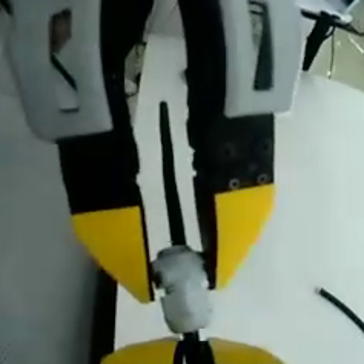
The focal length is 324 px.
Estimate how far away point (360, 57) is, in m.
3.11
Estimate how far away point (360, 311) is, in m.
0.30
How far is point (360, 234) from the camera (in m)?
0.36
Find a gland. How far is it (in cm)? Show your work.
Location: (180, 290)
Opposite edges: (172, 246), (194, 332)
Size in the image = √((194 − 172)² + (332 − 246)²) = 89 px
Real size ≈ 3.2 cm
Depth = focal length × real size / size in the image = 324 × 3.2 / 89 = 11.6 cm
